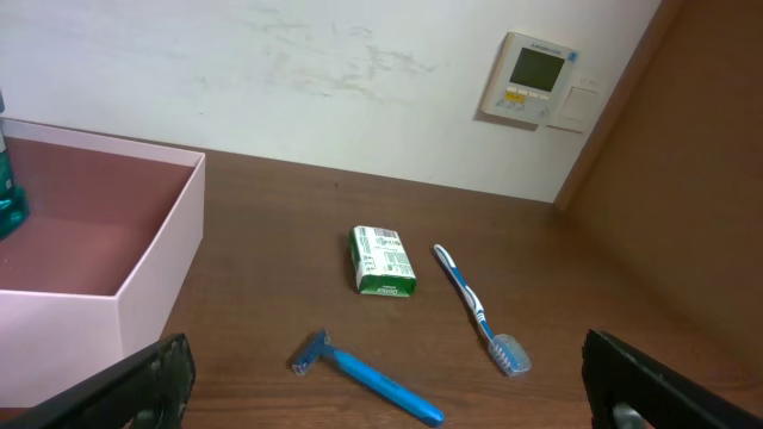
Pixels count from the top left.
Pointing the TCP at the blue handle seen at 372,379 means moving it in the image down.
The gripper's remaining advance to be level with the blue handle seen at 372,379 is 14 centimeters.
